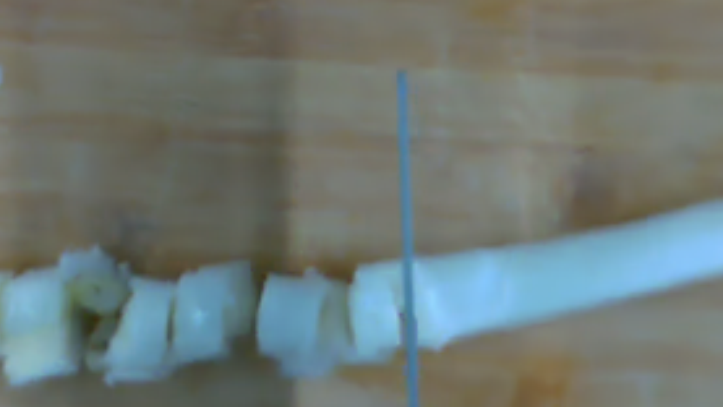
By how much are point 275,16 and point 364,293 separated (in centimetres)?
7.9

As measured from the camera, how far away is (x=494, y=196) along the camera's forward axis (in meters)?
0.325

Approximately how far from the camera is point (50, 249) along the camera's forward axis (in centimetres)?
33.2

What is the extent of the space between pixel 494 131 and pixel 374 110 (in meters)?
0.034

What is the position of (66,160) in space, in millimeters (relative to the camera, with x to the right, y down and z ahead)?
(-81, -12, 328)

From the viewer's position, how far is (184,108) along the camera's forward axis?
0.325m

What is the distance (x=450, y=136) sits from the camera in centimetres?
32.3

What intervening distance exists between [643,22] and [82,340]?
0.176 metres

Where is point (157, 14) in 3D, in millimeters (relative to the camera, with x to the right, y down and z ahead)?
(-55, -51, 322)

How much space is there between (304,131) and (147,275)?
59 mm

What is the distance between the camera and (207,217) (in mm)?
329

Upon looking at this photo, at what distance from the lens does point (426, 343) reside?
325 mm

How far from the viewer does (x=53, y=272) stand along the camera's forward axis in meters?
0.324

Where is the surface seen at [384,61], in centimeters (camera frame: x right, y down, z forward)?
(0.6, -3.9, 32.1)

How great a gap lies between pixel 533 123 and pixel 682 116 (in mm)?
41

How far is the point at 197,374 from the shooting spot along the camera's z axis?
33.5 centimetres

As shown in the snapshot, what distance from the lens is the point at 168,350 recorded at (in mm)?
319

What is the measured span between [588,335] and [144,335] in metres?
0.122
